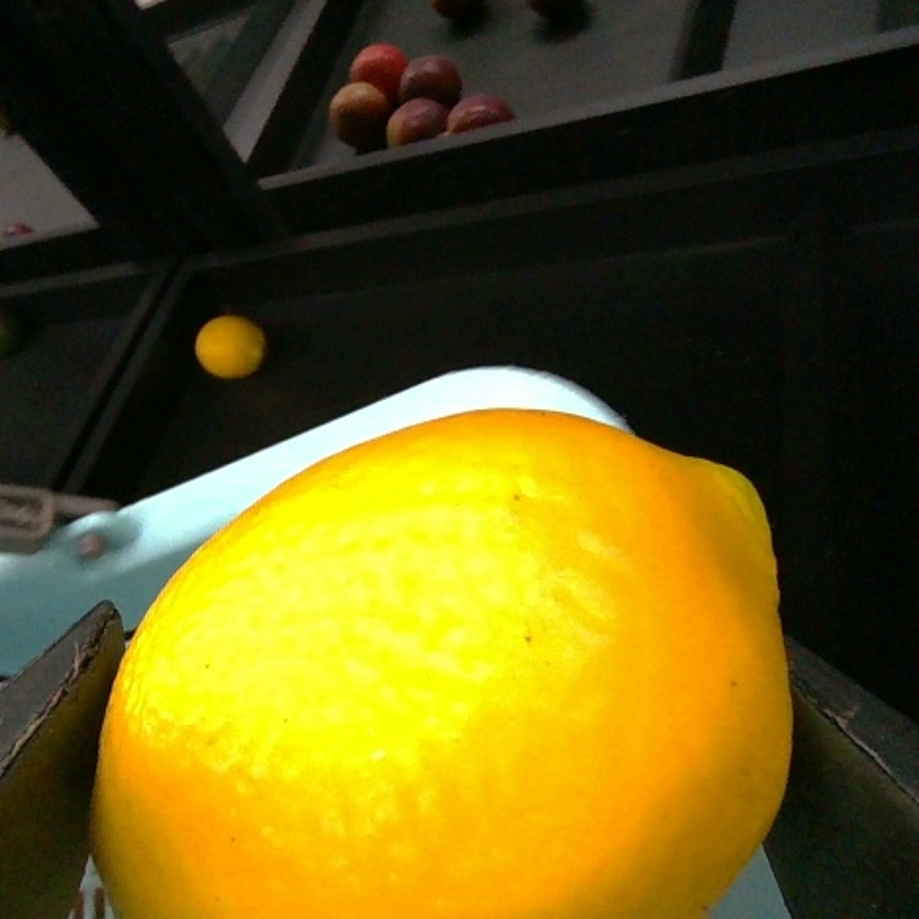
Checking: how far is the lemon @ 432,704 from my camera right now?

64 millimeters

